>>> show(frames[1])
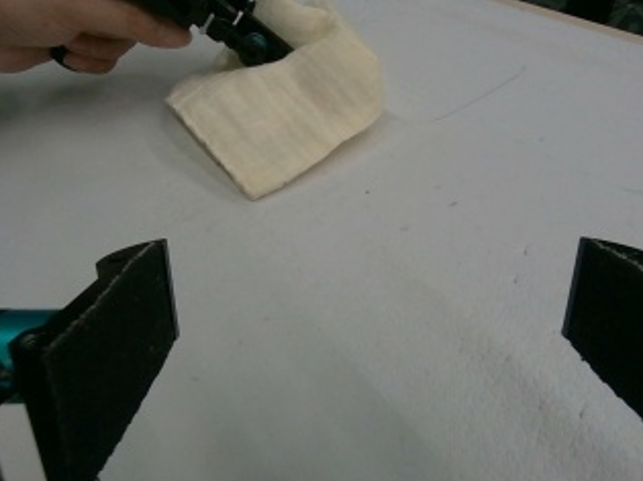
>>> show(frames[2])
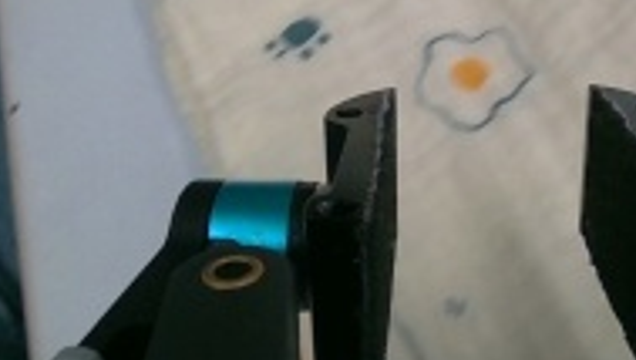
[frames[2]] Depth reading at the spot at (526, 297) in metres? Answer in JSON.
{"estimate_m": 0.142}

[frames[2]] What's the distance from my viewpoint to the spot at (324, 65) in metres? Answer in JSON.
{"estimate_m": 0.191}

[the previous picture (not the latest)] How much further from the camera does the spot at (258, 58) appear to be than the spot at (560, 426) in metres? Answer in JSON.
{"estimate_m": 0.127}

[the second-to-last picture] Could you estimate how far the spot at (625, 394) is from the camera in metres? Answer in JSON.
{"estimate_m": 0.080}

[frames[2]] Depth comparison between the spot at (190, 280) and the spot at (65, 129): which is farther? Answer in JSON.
{"estimate": "spot at (65, 129)"}

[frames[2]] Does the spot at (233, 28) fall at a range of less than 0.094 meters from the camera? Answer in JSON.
{"estimate": false}

